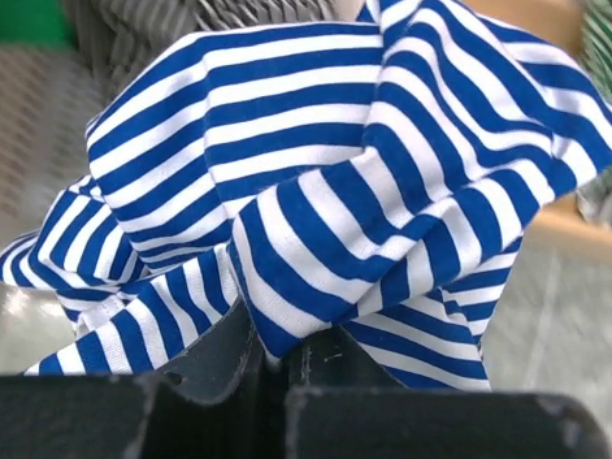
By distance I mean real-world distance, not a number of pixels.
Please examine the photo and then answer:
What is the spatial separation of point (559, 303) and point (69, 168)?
435mm

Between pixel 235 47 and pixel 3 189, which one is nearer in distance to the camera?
pixel 235 47

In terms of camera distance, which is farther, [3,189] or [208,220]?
[3,189]

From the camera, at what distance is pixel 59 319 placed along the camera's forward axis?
1.208ft

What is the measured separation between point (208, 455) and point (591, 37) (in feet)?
1.73

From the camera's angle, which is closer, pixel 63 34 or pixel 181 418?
pixel 181 418

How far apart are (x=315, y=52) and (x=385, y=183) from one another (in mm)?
35

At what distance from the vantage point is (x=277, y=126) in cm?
10.1

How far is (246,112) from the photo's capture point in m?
0.10

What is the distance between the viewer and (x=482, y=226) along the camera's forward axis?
0.289 feet

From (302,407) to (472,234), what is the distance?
0.06 m

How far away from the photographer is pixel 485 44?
0.319ft

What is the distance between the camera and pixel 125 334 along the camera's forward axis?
109 mm

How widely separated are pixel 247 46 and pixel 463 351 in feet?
0.26

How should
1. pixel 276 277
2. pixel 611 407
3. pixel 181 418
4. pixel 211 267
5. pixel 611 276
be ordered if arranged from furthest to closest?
pixel 611 276
pixel 611 407
pixel 211 267
pixel 276 277
pixel 181 418

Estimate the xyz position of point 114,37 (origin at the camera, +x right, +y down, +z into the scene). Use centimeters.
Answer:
(-13.8, -13.9, 36.6)

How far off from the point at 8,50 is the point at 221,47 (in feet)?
1.03

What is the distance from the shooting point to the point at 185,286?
10.7 cm

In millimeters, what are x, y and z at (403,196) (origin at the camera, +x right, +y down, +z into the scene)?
(17, -6, 88)

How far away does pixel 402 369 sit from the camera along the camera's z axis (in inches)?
4.15

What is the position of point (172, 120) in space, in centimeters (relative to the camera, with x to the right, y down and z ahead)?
(-2.8, -2.3, 10.8)

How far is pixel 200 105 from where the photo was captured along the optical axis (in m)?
0.11

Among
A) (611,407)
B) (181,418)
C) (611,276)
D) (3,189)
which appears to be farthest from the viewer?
(611,276)
